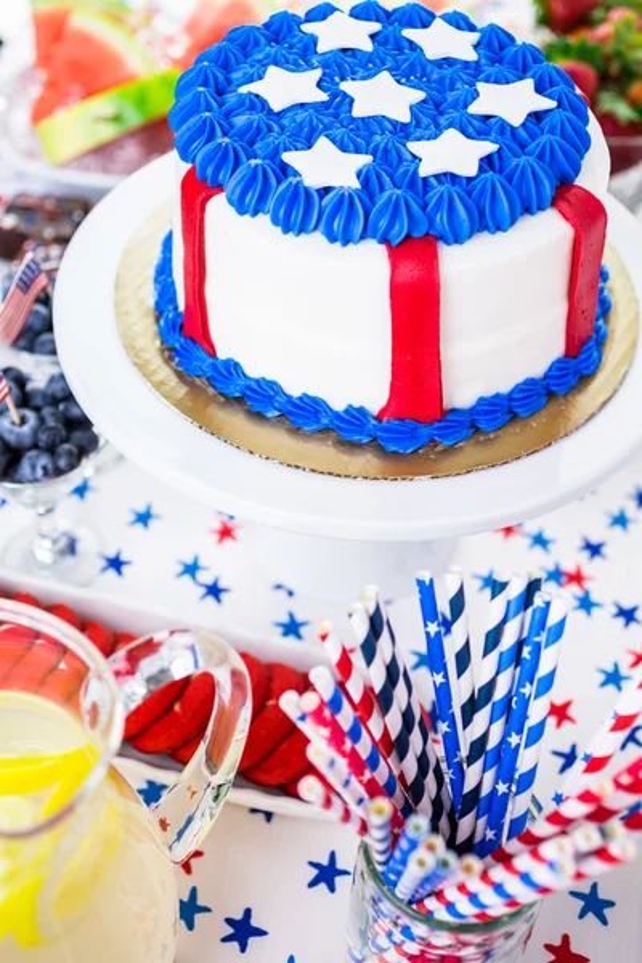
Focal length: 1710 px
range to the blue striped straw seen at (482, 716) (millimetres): 735
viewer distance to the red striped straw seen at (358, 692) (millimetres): 703
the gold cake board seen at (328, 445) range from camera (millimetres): 913
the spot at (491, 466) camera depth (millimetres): 898
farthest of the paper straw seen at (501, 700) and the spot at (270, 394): spot at (270, 394)
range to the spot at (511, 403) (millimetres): 931
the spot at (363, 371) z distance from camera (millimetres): 910
